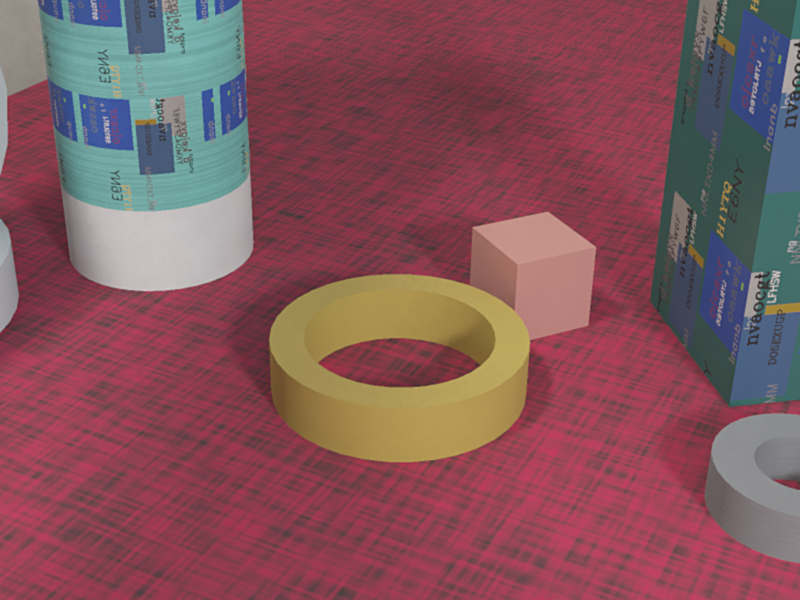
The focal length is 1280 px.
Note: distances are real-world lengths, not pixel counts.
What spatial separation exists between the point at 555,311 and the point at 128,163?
0.195 m

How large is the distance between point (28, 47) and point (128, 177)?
2.300 metres

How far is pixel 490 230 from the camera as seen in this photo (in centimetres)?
55.6

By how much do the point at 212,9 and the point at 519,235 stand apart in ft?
0.530

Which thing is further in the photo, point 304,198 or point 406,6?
point 406,6

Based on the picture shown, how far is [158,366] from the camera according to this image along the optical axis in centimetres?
52.8

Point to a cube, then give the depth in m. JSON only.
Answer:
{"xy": [535, 271], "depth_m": 0.535}

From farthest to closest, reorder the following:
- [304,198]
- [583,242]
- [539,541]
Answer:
[304,198] > [583,242] > [539,541]

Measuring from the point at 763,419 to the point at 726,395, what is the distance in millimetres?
42

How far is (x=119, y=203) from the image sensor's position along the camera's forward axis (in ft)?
1.850

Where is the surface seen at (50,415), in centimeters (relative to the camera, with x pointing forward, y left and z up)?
(49.6, 13.6, -4.5)

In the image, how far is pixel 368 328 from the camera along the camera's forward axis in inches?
21.49

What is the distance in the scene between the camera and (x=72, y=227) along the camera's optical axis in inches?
23.19

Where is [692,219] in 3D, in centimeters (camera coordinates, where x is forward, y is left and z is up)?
(52.6, -12.0, 3.3)

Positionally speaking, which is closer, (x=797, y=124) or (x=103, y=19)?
(x=797, y=124)

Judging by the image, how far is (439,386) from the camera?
18.67 inches

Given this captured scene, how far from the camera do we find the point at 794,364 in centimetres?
50.3

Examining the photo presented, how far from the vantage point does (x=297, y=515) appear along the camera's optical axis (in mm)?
445
